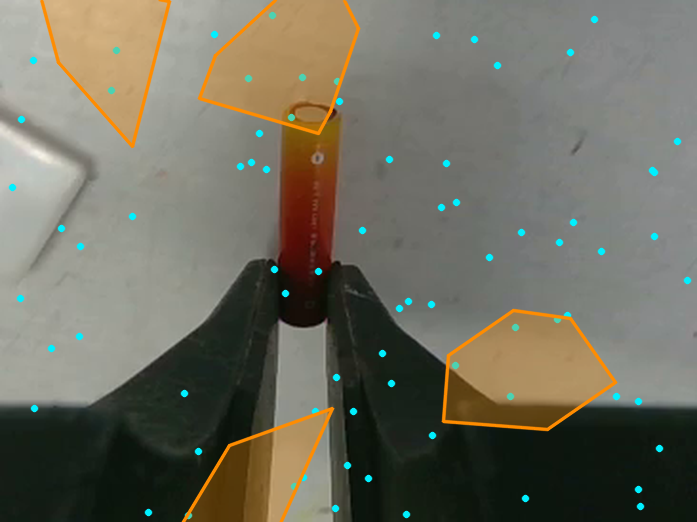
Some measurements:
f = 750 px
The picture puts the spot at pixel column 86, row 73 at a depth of 13.0 centimeters.
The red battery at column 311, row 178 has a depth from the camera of 13.0 centimeters.
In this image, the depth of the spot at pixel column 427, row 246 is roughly 15.5 centimeters.
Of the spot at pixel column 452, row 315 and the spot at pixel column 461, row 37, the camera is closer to the spot at pixel column 461, row 37.
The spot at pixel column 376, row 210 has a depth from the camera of 14.9 centimeters.
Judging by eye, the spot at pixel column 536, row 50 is 13.1 centimeters from the camera.
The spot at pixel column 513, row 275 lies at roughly 16.0 centimeters from the camera.
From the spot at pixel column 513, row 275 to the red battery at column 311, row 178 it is 5.4 centimeters.
